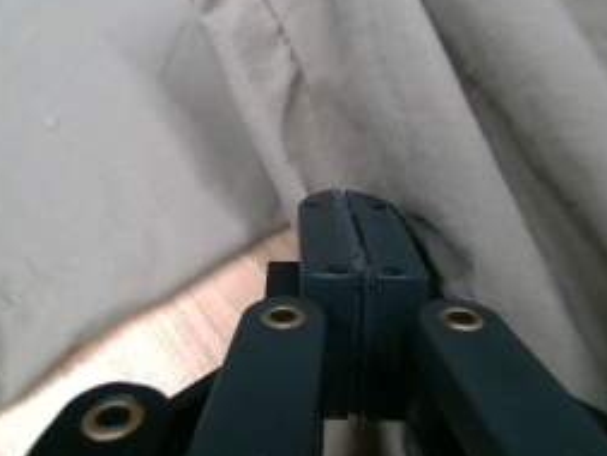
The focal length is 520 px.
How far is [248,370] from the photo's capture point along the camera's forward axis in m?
0.062

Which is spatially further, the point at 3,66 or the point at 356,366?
the point at 3,66

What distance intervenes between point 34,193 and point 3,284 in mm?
27

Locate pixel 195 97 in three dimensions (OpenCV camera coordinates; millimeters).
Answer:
(-33, -40, 158)

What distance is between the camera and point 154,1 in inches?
6.80

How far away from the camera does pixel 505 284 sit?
10.3cm

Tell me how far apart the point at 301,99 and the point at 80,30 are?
81 mm

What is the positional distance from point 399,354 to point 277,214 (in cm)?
5.6

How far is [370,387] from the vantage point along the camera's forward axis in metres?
0.083

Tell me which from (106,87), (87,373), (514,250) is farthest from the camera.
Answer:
(106,87)

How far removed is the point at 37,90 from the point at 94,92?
1.9 centimetres

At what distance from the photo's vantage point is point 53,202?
145mm

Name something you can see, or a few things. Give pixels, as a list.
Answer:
- shorts (569,111)

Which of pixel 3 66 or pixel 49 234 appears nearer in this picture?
pixel 49 234

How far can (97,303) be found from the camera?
13.2 centimetres

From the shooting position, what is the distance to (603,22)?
0.534ft

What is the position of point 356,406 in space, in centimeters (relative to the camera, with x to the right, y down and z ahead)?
(0.8, 2.9, 8.4)

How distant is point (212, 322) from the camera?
130 millimetres
